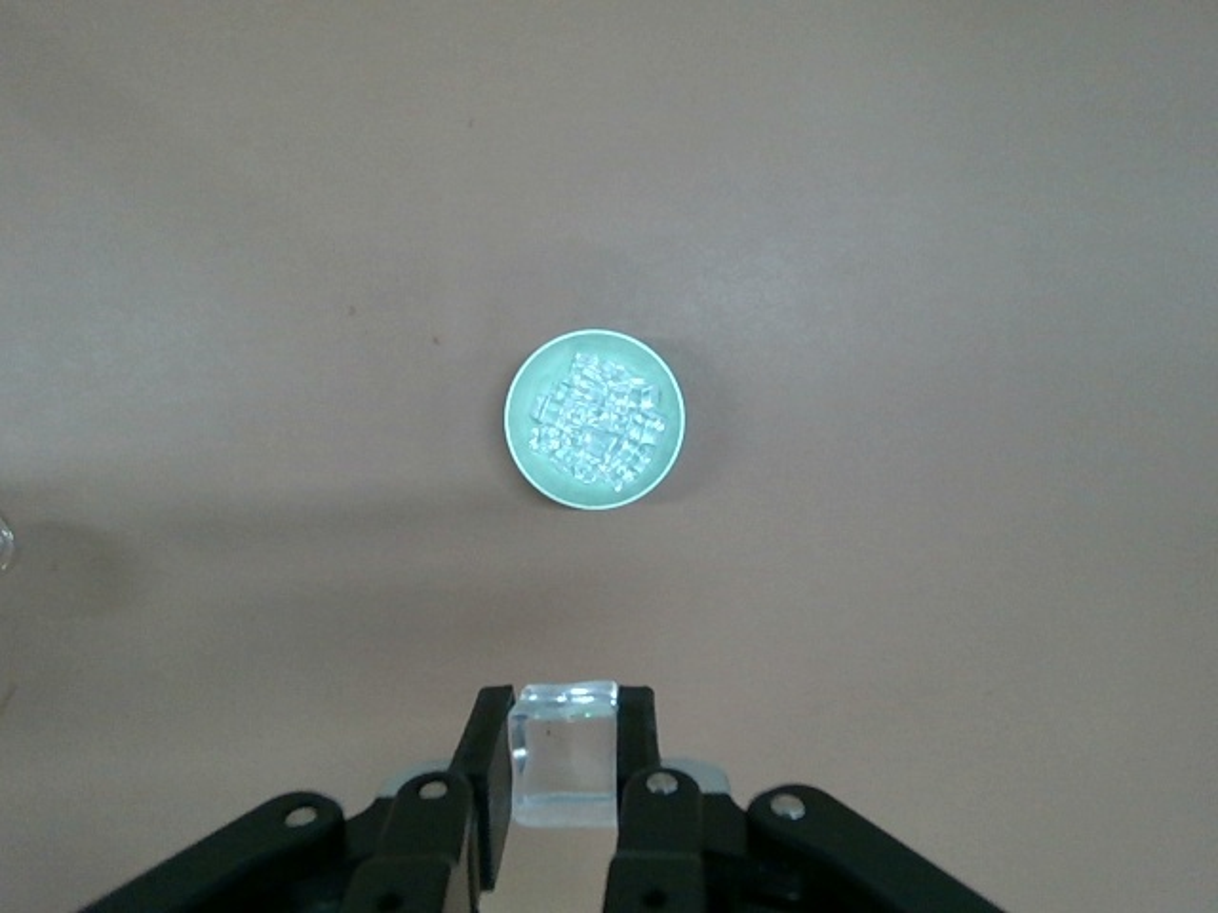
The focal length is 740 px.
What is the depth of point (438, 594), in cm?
61.9
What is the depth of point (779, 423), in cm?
60.1
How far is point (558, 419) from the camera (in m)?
0.577
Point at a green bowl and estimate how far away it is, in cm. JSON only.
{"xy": [547, 366], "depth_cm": 56.7}
